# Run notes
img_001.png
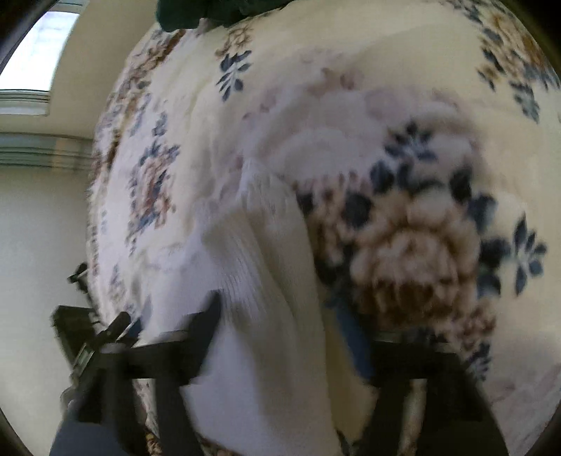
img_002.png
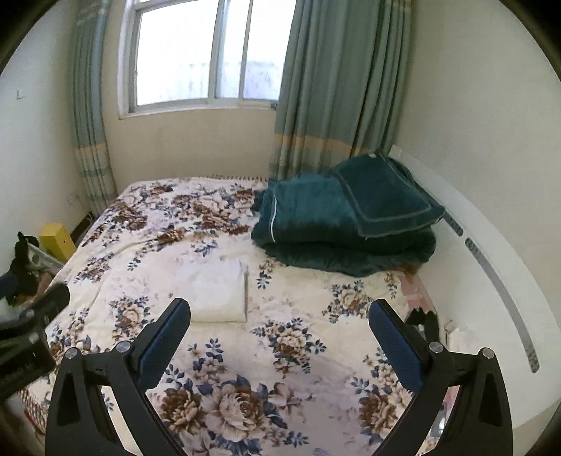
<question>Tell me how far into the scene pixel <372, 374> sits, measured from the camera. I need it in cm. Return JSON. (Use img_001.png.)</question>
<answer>{"result_cm": 6.2}</answer>
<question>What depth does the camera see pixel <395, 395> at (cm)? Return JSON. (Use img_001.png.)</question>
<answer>{"result_cm": 5.0}</answer>
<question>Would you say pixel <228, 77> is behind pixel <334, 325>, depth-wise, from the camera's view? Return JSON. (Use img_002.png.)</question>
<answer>{"result": true}</answer>
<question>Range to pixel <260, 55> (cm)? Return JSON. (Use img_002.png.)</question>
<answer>{"result_cm": 113.7}</answer>
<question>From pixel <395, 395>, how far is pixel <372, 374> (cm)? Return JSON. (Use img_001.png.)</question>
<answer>{"result_cm": 1.3}</answer>
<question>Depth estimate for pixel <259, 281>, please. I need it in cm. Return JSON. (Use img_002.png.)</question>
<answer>{"result_cm": 82.3}</answer>
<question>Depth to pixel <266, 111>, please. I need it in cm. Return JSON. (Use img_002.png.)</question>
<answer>{"result_cm": 132.1}</answer>
